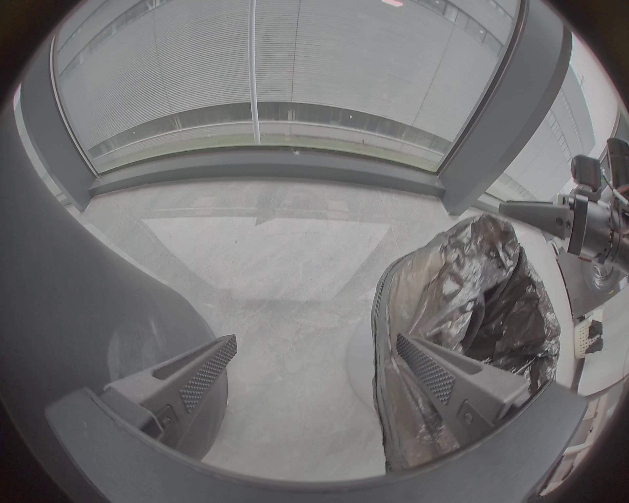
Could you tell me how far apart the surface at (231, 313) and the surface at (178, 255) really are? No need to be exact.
Around 19 cm, point to point.

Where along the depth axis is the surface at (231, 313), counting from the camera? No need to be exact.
Roughly 28 cm from the viewpoint.

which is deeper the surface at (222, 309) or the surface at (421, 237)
The farther one is the surface at (421, 237).

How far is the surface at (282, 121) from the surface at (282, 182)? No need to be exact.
I get 17 cm.

